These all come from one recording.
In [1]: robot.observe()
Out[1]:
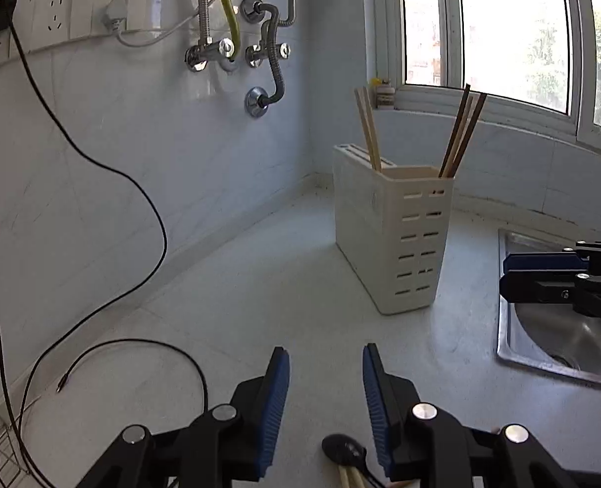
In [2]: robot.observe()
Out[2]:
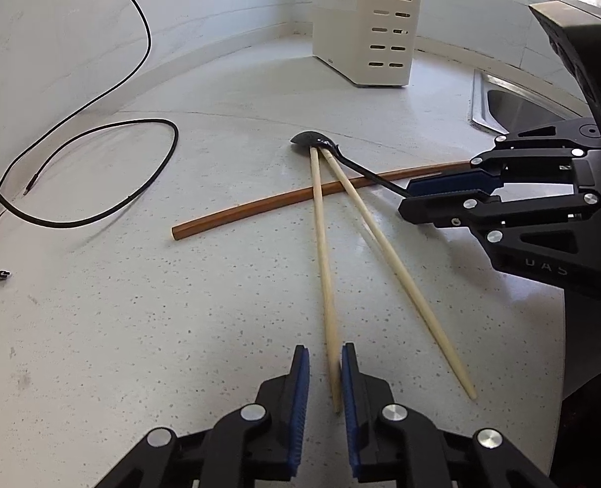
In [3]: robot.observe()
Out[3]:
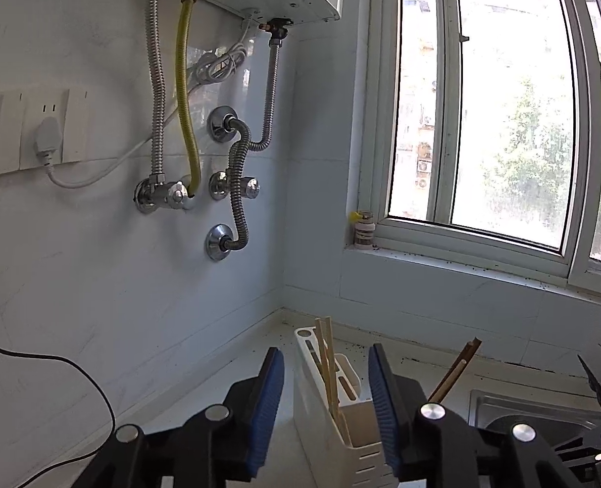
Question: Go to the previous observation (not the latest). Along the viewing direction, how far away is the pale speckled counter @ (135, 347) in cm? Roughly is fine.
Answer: Approximately 13 centimetres.

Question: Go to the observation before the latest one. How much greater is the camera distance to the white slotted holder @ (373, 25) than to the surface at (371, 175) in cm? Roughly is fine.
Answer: Approximately 8 centimetres.

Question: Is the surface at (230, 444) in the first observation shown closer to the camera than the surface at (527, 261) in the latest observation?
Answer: Yep.

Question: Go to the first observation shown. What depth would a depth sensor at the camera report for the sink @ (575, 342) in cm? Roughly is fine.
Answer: Approximately 29 centimetres.

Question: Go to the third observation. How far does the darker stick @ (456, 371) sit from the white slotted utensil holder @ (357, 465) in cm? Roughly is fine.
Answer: Approximately 12 centimetres.

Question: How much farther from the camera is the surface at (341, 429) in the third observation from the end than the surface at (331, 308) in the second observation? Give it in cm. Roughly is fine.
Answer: 8 centimetres.

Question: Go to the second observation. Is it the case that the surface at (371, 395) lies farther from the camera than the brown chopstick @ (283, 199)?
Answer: Nope.

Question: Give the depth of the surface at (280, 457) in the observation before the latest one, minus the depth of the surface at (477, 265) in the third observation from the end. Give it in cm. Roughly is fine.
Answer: -37 centimetres.

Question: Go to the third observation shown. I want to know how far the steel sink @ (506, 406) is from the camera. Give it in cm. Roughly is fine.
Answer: Approximately 42 centimetres.

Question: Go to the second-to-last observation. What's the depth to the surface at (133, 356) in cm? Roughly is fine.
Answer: Approximately 13 centimetres.

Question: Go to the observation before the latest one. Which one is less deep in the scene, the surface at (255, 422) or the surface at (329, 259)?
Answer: The surface at (255, 422).

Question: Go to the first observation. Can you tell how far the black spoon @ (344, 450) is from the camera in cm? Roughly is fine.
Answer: Approximately 20 centimetres.

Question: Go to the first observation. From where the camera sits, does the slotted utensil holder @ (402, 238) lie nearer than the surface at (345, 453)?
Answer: Nope.

